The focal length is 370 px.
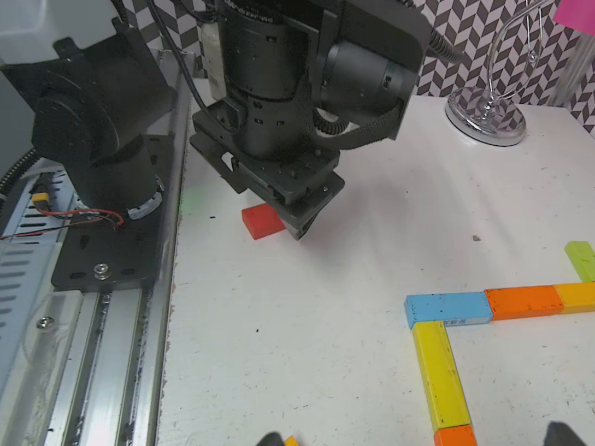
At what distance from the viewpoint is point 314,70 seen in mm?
213

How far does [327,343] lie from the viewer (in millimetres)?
324

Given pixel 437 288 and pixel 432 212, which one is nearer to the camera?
pixel 437 288

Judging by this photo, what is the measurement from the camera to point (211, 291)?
0.357 meters

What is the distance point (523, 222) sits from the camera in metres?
0.449

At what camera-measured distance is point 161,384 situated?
0.990 feet

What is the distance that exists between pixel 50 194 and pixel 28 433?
0.706 feet

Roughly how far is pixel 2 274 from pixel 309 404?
0.882ft

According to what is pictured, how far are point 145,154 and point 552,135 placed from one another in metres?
0.675

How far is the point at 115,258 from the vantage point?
1.195 feet

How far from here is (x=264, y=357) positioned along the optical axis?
315 millimetres

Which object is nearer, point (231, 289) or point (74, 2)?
point (74, 2)

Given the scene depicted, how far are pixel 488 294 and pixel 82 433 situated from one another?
34.9cm

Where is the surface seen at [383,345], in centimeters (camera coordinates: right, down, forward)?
(8.1, 10.6, 32.4)

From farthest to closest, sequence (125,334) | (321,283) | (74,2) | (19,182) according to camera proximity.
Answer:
(19,182)
(321,283)
(125,334)
(74,2)

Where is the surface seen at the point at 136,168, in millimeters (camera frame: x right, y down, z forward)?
(-135, -44, 372)

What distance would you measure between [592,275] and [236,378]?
41.0 cm

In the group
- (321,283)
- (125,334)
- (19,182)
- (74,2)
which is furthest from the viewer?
(19,182)

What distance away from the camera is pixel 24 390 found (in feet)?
0.986

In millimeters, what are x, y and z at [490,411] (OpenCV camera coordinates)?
(166, 153, 283)

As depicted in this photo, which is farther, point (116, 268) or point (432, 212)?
point (432, 212)

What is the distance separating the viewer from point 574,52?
65.2 centimetres

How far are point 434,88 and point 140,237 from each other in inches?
22.58
